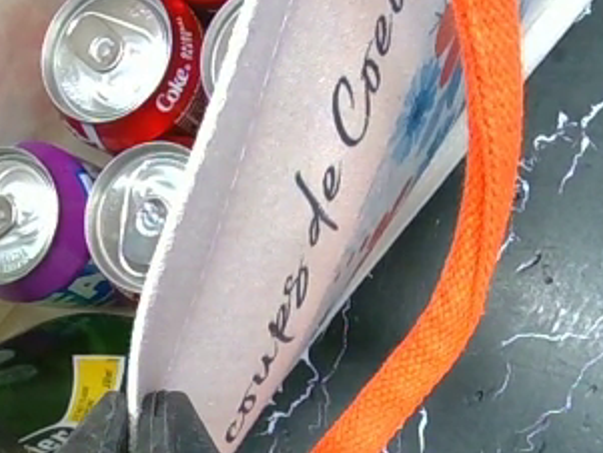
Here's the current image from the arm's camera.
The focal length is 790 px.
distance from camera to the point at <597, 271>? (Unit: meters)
Somewhere near 0.348 meters.
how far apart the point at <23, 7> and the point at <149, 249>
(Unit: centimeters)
Close to 11.5 centimeters.
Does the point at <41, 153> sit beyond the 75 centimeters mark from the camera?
Nope
